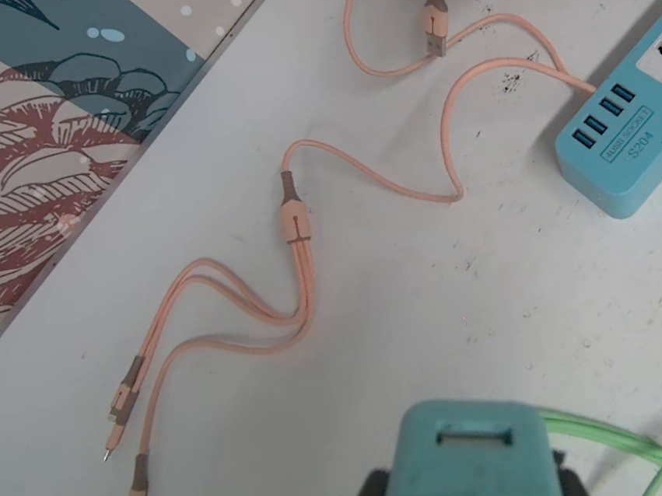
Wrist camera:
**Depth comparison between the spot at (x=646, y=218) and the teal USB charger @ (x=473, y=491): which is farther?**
The spot at (x=646, y=218)

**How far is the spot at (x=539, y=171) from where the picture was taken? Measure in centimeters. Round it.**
28cm

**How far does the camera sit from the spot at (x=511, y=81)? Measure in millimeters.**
310mm

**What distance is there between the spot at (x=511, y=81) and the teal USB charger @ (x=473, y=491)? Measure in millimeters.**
286mm

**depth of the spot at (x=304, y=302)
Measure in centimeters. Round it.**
34cm

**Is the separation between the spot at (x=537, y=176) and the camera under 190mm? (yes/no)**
No

